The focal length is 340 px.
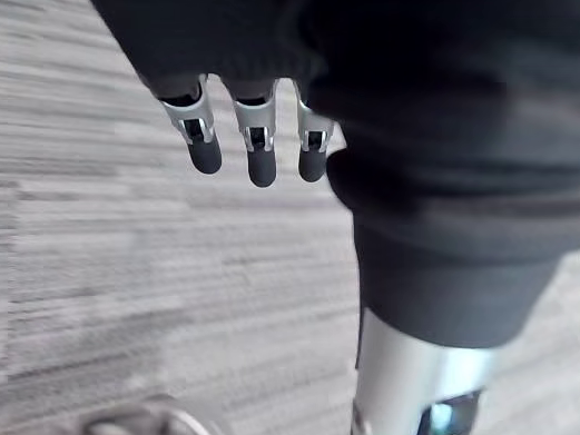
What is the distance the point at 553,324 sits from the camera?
98.7 cm

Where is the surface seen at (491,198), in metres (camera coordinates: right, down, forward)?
(0.039, -0.004, 0.064)

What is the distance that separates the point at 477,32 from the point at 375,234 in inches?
1.52

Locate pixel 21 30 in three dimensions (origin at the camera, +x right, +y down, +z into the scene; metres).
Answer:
(-0.521, -0.364, 0.675)

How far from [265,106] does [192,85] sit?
0.040m

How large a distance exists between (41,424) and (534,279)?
58.8 centimetres

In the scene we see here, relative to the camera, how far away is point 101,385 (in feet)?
1.613

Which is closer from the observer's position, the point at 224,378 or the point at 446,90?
the point at 446,90

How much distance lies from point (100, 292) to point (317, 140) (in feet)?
1.690

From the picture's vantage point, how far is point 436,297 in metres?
0.071

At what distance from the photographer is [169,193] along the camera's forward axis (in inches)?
25.70

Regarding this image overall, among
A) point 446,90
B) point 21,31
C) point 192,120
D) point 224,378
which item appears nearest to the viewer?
point 446,90

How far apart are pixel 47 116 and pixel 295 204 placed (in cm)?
49.4

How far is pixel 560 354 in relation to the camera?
94.2cm

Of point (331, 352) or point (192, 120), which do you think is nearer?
point (192, 120)

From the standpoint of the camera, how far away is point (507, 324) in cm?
7.8

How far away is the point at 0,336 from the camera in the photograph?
1.538ft

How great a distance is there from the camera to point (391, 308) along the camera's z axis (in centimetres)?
7.6

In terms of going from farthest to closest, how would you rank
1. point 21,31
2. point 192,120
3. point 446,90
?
point 21,31 → point 192,120 → point 446,90

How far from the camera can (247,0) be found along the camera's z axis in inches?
2.61

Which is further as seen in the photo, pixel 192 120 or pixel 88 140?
pixel 88 140

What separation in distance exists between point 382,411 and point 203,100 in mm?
120

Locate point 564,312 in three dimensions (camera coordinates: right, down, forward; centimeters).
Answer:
(87.4, 30.1, 103.5)
